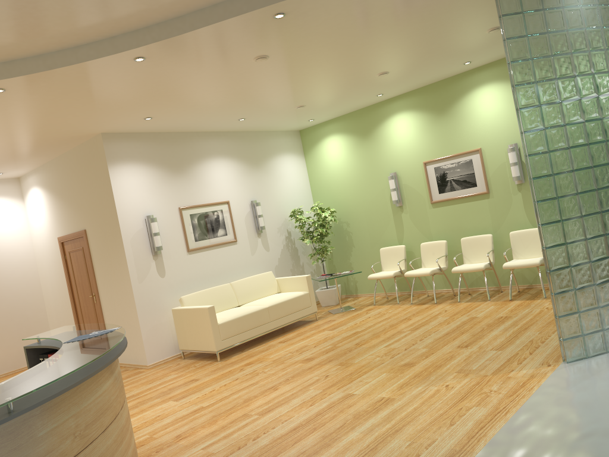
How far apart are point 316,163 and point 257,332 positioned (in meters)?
3.90

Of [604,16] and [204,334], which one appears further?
[204,334]

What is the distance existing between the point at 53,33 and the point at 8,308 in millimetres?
6435

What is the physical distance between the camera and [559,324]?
449cm

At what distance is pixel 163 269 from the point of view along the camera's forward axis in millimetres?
7754

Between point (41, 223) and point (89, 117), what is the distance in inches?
140

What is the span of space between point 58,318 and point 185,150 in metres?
3.81

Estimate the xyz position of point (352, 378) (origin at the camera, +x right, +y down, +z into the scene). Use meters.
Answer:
(0.47, 1.48, 5.21)

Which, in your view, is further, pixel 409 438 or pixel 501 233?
pixel 501 233

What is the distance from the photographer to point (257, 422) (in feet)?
14.9

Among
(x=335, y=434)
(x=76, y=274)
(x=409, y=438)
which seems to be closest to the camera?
(x=409, y=438)

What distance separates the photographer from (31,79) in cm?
477

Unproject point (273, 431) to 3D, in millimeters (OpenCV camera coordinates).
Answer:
(-248, 1641, 4262)

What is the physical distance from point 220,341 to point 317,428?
313 centimetres

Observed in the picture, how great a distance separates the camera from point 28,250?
9440 mm

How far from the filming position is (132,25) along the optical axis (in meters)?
4.41

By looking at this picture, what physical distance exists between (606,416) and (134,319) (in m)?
5.94

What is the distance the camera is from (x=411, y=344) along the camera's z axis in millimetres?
6003

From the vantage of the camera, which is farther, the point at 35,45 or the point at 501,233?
the point at 501,233

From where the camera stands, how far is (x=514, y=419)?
365 cm

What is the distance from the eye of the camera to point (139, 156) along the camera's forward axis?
25.3ft

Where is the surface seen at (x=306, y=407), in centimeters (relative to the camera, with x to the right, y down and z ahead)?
(2, 158, 465)

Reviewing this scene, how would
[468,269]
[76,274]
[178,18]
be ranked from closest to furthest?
[178,18] < [468,269] < [76,274]
